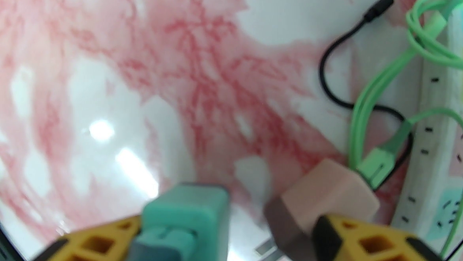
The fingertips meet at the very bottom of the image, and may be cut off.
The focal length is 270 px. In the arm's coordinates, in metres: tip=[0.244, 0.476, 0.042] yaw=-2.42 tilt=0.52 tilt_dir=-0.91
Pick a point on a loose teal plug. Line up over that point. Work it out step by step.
Loose teal plug: at (190, 228)
Where the gripper would land: (239, 199)
Gap right in the image ≈ -0.017 m
Gap up in the image ≈ 0.011 m (measured in the arm's xy plane; from this camera angle, the point appears below the landing spot)
Image right, in the arm's axes = (cos(yaw), sin(yaw)) = (cos(-2.42), sin(-2.42)) = (-0.751, -0.661)
Image up, in the arm's axes = (-sin(yaw), cos(yaw)) = (0.661, -0.751)
Move = gap right × image right + gap up × image up = -0.017 × (-0.751, -0.661) + 0.011 × (0.661, -0.751) = (0.020, 0.003) m
Goal = tip + move = (0.244, 0.476) + (0.020, 0.003) = (0.264, 0.479) m
Length of the move = √(0.020² + 0.003²) = 0.02022 m
Lined up before the move (within 0.02 m)? 0.02022 ≥ 0.02, so no
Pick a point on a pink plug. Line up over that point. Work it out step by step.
Pink plug: at (328, 196)
Where the gripper would land: (239, 199)
Gap right in the image ≈ 0.034 m
Gap up in the image ≈ 0.011 m
Image right, in the arm's axes = (cos(yaw), sin(yaw)) = (cos(-2.42), sin(-2.42)) = (-0.751, -0.661)
Image up, in the arm's axes = (-sin(yaw), cos(yaw)) = (0.661, -0.751)
Move = gap right × image right + gap up × image up = 0.034 × (-0.751, -0.661) + 0.011 × (0.661, -0.751) = (-0.018, -0.031) m
Goal = tip + move = (0.244, 0.476) + (-0.018, -0.031) = (0.226, 0.445) m
Length of the move = √((-0.018)² + (-0.031)²) = 0.036 m
Lined up before the move (within 0.02 m)? 0.036 ≥ 0.02, so no
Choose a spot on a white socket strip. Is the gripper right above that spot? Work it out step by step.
White socket strip: at (439, 132)
Where the gripper would land: (239, 199)
Gap right in the image ≈ 0.109 m
Gap up in the image ≈ 0.032 m
Image right, in the arm's axes = (cos(yaw), sin(yaw)) = (cos(-2.42), sin(-2.42)) = (-0.751, -0.661)
Image up, in the arm's axes = (-sin(yaw), cos(yaw)) = (0.661, -0.751)
Move = gap right × image right + gap up × image up = 0.109 × (-0.751, -0.661) + 0.032 × (0.661, -0.751) = (-0.061, -0.096) m
Goal = tip + move = (0.244, 0.476) + (-0.061, -0.096) = (0.183, 0.380) m
Length of the move = √((-0.061)² + (-0.096)²) = 0.114 m
Lined up (within 0.02 m)? 0.114 ≥ 0.02, so no
